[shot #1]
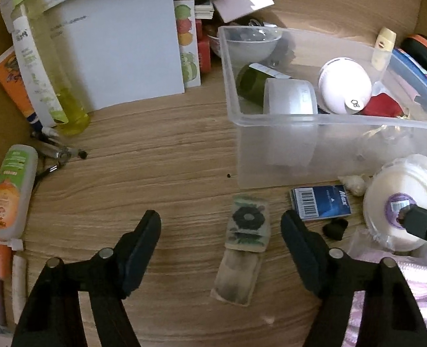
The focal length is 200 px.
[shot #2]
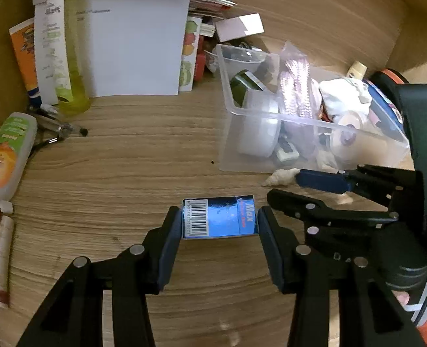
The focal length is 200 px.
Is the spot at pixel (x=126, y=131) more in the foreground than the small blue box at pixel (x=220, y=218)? No.
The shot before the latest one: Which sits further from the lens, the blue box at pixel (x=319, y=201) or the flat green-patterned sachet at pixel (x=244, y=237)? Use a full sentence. Given the flat green-patterned sachet at pixel (x=244, y=237) and the blue box at pixel (x=319, y=201), the farther one from the lens is the blue box.
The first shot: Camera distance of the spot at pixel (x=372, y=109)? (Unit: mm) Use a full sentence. Relative to the camera, the spot at pixel (x=372, y=109) sits at a depth of 172 millimetres.
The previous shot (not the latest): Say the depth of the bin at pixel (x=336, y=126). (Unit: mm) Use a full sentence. The bin at pixel (x=336, y=126) lies at roughly 89 millimetres from the camera.
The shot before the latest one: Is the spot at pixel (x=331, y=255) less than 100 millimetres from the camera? Yes.
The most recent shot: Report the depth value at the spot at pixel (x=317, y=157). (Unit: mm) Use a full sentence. By my estimate, the spot at pixel (x=317, y=157) is 179 millimetres from the camera.
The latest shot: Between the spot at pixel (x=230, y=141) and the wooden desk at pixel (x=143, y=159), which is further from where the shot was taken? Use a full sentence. Between the wooden desk at pixel (x=143, y=159) and the spot at pixel (x=230, y=141), the more distant from the lens is the wooden desk at pixel (x=143, y=159).
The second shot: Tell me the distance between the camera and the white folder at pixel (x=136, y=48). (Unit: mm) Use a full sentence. From where the picture was taken, the white folder at pixel (x=136, y=48) is about 197 millimetres away.
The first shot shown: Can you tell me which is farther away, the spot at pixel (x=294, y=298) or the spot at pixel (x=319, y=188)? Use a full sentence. Of the spot at pixel (x=294, y=298) and the spot at pixel (x=319, y=188), the more remote from the camera is the spot at pixel (x=319, y=188).
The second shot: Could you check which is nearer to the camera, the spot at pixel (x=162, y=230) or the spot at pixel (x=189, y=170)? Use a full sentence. Depth-wise, of the spot at pixel (x=162, y=230) and the spot at pixel (x=189, y=170), the nearer is the spot at pixel (x=162, y=230).
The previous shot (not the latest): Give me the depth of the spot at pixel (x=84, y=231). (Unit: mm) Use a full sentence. The range from the camera to the spot at pixel (x=84, y=231) is 134 millimetres.
